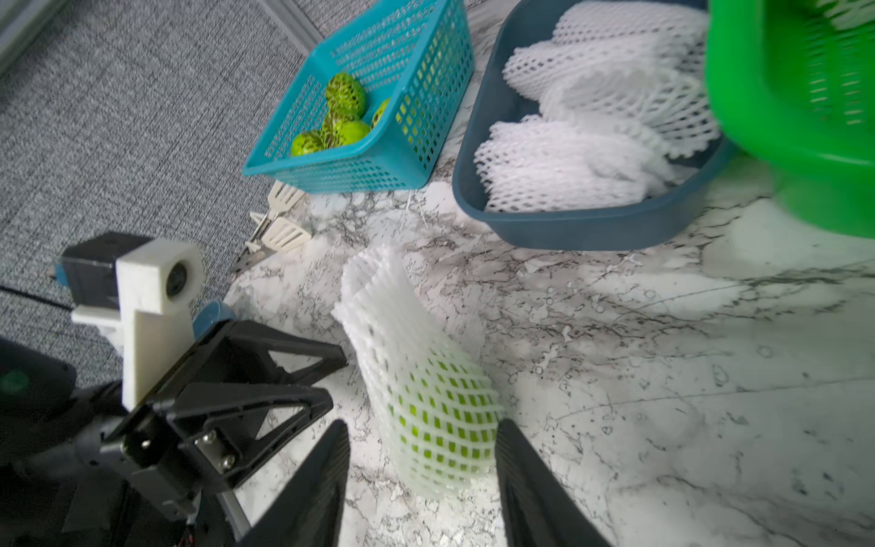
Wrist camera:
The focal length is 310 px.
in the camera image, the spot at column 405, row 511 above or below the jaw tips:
below
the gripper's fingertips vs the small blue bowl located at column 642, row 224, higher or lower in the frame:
lower
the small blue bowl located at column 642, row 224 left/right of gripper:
right
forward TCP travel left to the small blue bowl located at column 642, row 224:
10.4 centimeters
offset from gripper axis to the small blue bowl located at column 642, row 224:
right: 12.2 centimeters; up: 3.0 centimeters
